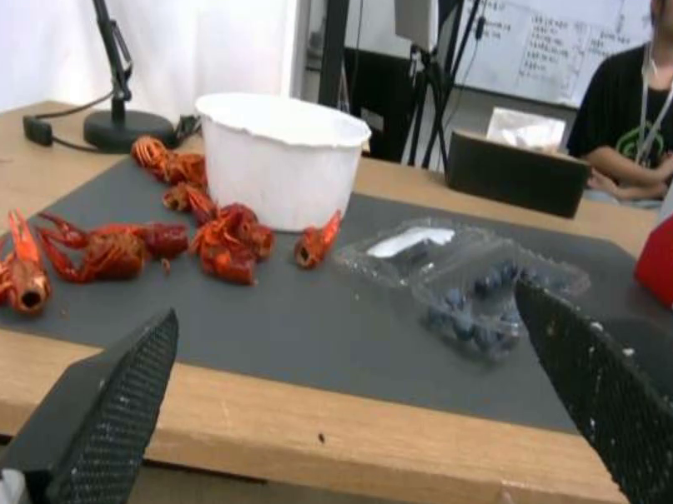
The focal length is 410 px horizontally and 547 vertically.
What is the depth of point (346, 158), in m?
0.471
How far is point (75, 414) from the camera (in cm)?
7.8
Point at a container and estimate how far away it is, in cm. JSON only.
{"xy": [283, 156], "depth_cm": 43.8}
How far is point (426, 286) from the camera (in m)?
0.383
